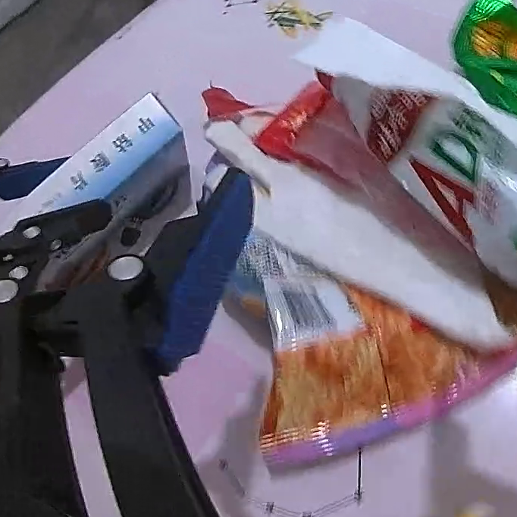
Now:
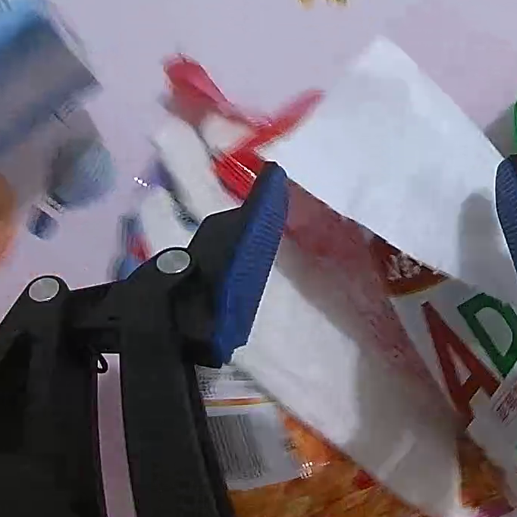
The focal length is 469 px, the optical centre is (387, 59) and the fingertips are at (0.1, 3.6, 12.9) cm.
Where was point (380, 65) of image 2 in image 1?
[342, 29]
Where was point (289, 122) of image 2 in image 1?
[298, 99]
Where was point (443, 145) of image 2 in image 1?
[398, 65]
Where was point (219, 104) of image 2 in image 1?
[246, 108]
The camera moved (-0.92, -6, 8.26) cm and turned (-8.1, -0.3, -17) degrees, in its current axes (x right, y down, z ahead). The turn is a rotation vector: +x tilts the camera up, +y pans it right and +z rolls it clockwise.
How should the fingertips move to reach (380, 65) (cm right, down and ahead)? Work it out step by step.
In image 1: (342, 29)
Lens distortion: small
Corrected for the turn = (342, 29) rotated by (8.1, 0.3, 17) degrees = (364, -49)
Disparity in y = -49 - 65 = -114 px
Pixels from centre = -49 - 59 = -108 px
Depth = (focal length * move down - pixels from centre * move ahead) / disparity = (469 * (-6) - (-108) * 8.26) / (-114) = (-2814 - (-892.08)) / (-114) = -1921.92 / (-114) = 16.9 cm
Right of the camera = (x - centre x) * depth / focal length = (380 - 387) * 16.9 / 469 = -0.3 cm
Down from the camera = (y - centre y) * depth / focal length = (65 - 59) * 16.9 / 469 = 0.2 cm
Offset = (right, down, depth) - fingertips = (-0.3, 0.2, 16.9) - (0.1, 3.6, 12.9) = (-0.4, -3.4, 4.0) cm
Between the fingers? no
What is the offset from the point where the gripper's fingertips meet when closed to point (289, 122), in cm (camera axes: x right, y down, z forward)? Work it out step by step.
In image 1: (298, 99)
Lens distortion: small
Corrected for the turn = (298, 99) rotated by (8.1, 0.3, 17) degrees = (302, 6)
Disparity in y = 6 - 122 = -116 px
Pixels from centre = 6 - 59 = -53 px
Depth = (focal length * move down - pixels from centre * move ahead) / disparity = (469 * (-6) - (-53) * 8.26) / (-116) = (-2814 - (-437.78)) / (-116) = -2376.22 / (-116) = 20.5 cm
Right of the camera = (x - centre x) * depth / focal length = (289 - 387) * 20.5 / 469 = -4.3 cm
Down from the camera = (y - centre y) * depth / focal length = (122 - 59) * 20.5 / 469 = 2.8 cm
Offset = (right, down, depth) - fingertips = (-4.3, 2.8, 20.5) - (0.1, 3.6, 12.9) = (-4.4, -0.8, 7.6) cm
Between the fingers? no
